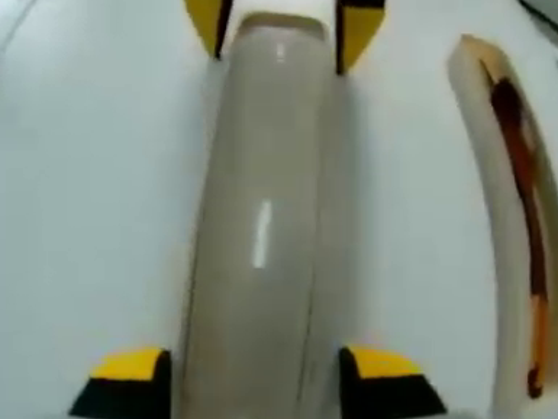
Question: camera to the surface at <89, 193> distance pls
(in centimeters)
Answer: 13.1

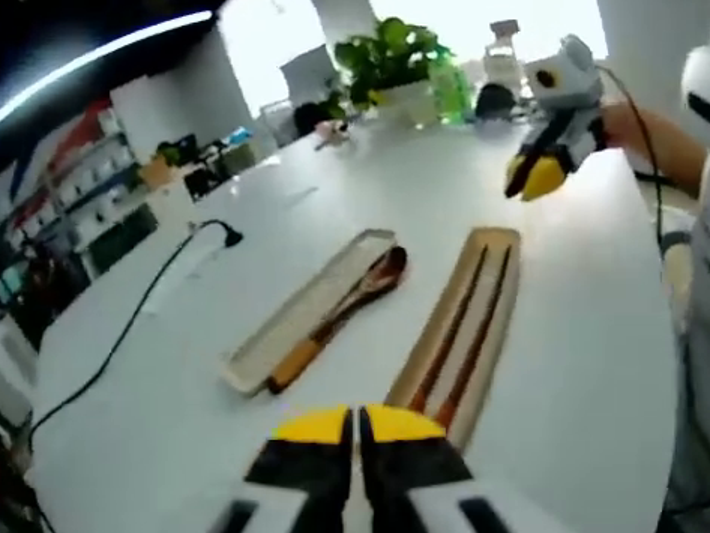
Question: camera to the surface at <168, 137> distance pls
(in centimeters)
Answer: 394.9

